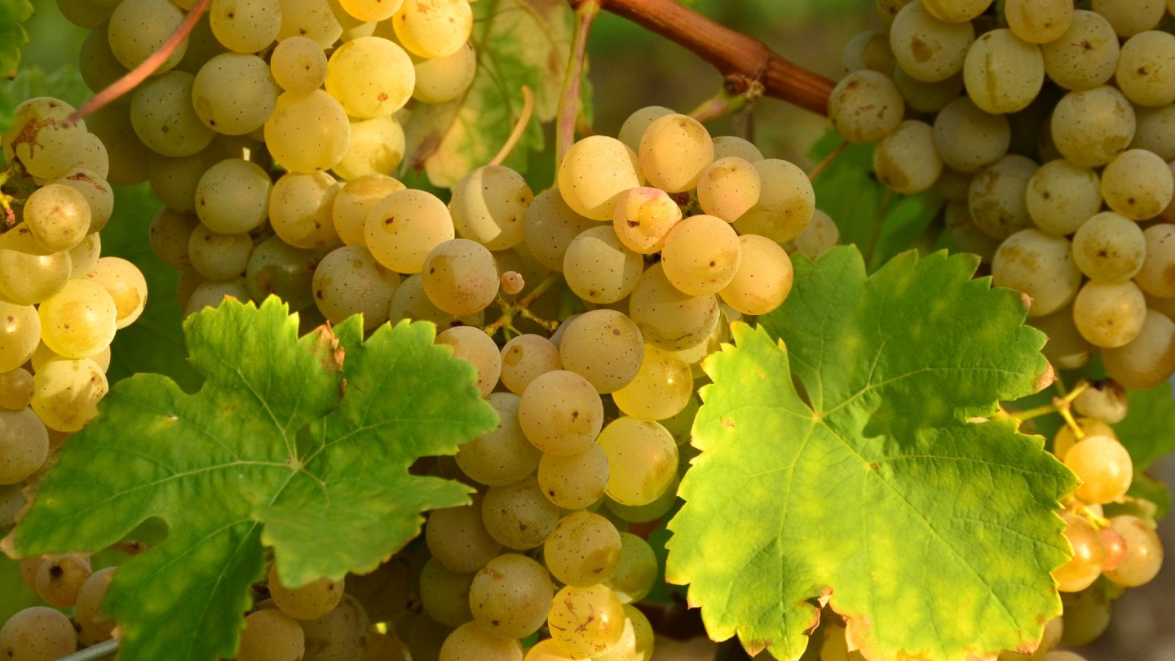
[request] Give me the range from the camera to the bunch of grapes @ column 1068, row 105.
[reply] The depth is 0.417 meters.
